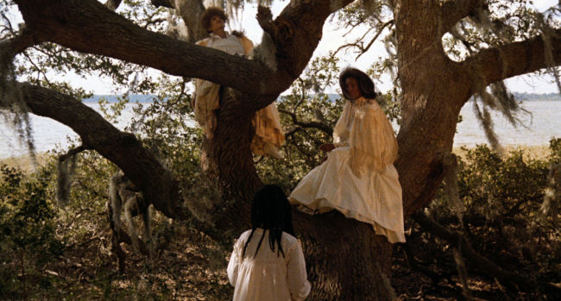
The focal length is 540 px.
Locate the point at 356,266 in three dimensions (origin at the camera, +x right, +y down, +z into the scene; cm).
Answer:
(54, 83, 385)

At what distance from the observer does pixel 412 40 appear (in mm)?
4656

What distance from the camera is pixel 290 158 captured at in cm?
654

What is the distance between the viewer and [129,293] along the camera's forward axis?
4426 mm

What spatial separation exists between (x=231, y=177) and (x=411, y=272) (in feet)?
12.7

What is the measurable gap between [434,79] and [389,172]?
103cm

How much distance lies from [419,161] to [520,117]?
1.48m

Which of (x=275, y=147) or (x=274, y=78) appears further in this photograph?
(x=275, y=147)

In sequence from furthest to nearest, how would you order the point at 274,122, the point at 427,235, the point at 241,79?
the point at 427,235, the point at 274,122, the point at 241,79

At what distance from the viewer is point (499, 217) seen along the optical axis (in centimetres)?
615

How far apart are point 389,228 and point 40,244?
8.97 ft

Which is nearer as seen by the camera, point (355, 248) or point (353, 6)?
point (355, 248)

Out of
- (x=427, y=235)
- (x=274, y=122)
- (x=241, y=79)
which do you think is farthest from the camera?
(x=427, y=235)

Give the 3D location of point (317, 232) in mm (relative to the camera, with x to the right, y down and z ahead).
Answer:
(274, 613, 4020)

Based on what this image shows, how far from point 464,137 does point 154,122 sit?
63.6ft

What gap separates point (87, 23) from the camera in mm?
2957

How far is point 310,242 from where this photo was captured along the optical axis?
158 inches

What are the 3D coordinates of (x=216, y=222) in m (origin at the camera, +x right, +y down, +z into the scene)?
(-0.49, 0.55, 4.13)

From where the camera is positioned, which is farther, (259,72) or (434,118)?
(434,118)

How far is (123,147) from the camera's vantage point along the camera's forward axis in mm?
4074

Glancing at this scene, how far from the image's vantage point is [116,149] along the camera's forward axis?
13.3ft

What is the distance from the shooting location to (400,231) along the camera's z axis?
4.00 metres

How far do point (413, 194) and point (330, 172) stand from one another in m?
0.81
